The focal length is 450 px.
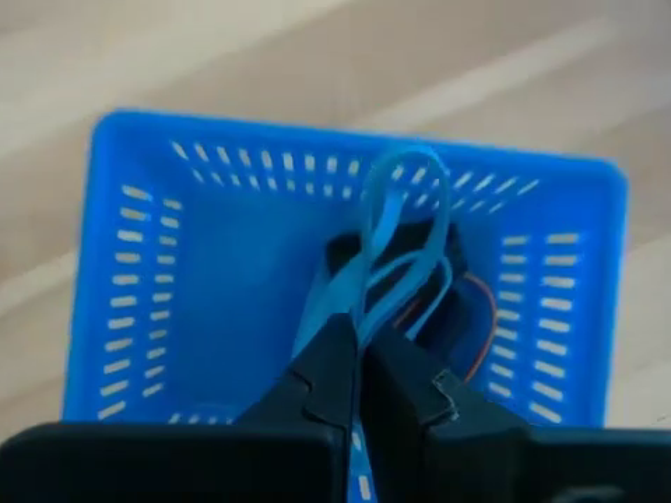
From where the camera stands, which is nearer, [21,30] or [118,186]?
[118,186]

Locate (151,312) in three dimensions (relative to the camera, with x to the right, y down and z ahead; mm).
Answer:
(-67, 22, 160)

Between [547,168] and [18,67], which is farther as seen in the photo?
[18,67]

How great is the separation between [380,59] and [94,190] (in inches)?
4.88

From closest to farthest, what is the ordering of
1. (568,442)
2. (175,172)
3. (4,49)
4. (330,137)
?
(568,442)
(330,137)
(175,172)
(4,49)

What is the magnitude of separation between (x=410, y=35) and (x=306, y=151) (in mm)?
89

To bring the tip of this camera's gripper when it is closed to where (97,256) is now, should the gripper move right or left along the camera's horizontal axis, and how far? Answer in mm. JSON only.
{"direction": "left", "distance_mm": 73}

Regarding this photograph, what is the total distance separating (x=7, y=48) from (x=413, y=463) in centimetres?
21.9

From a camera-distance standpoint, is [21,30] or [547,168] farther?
[21,30]

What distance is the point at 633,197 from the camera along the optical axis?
193 millimetres

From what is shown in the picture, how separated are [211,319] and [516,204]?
0.123 meters

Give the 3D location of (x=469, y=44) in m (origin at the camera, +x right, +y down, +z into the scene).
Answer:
(0.055, -0.086, 0.190)

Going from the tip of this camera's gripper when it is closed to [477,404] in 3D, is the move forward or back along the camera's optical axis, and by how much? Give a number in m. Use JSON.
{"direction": "back", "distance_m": 0.045}

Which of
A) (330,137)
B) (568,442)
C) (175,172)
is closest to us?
(568,442)

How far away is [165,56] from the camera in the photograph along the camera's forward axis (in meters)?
0.183

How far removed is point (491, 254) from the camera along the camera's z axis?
18.3 centimetres

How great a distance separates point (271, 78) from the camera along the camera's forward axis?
0.185 m

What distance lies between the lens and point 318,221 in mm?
183

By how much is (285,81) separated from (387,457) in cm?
15.4

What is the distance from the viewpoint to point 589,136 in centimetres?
19.2

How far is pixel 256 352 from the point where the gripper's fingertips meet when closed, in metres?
0.082

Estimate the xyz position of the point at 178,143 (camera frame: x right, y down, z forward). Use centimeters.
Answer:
(-4.9, -3.3, 13.7)

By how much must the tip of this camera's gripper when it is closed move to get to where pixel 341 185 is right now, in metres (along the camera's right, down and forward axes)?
(-0.002, -0.044, 0.052)

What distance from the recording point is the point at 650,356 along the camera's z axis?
0.192 metres

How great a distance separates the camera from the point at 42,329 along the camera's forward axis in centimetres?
17.8

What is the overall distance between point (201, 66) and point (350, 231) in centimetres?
9.1

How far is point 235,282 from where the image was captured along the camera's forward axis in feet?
0.592
